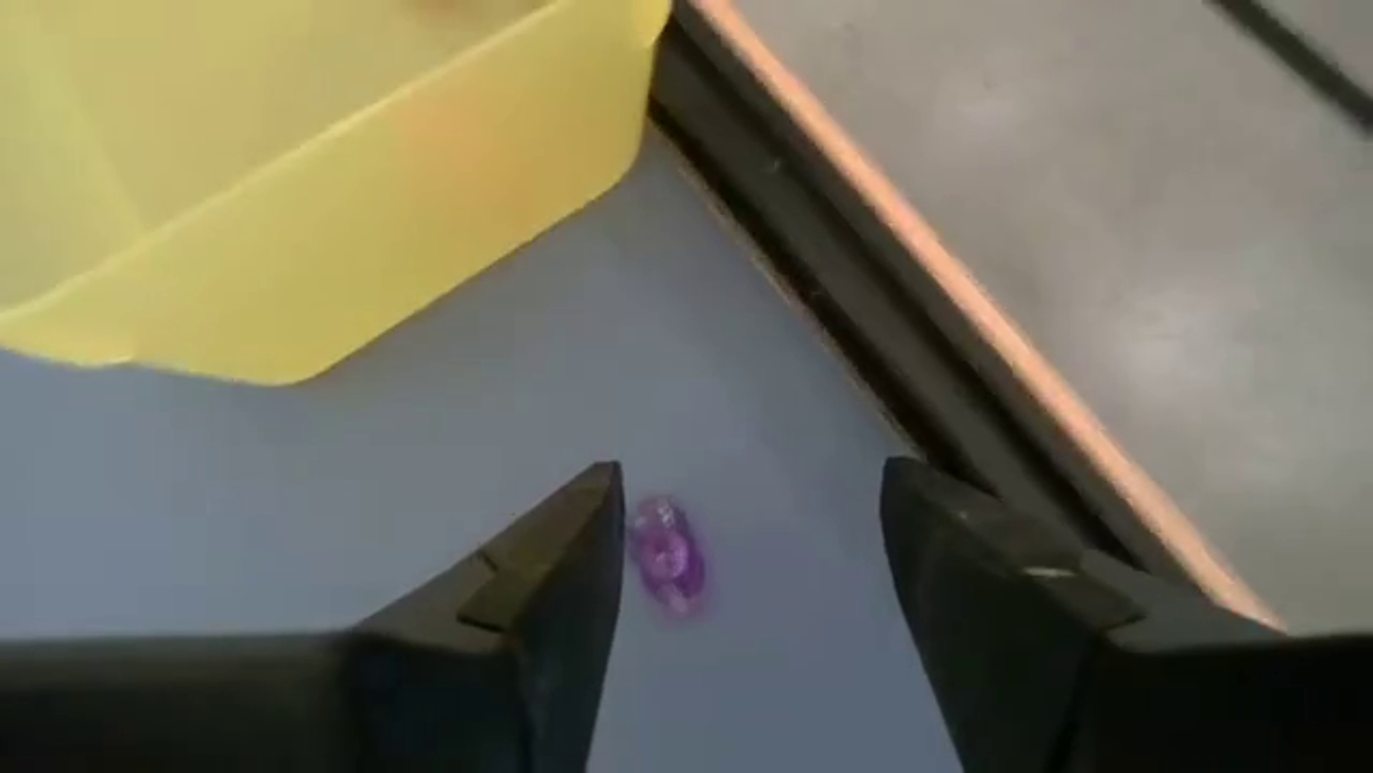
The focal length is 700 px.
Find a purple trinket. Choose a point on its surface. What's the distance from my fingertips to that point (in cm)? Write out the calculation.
Where the fingertips would meet: pixel (750, 504), depth ≈ 10.9 cm
Purple trinket: pixel (663, 552), depth ≈ 14.6 cm
Ahead = object depth - fingertip depth = 14.6 - 10.9 = 3.7 cm
Right of the fingertips ≈ -1.4 cm
Down from the fingertips ≈ 1.6 cm
Total distance = √(ahead² + right² + down²) = √(3.7² + (-1.4)² + 1.6²) = 4.3 cm
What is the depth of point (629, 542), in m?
0.15
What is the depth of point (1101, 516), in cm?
13.4
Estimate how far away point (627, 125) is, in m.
0.14
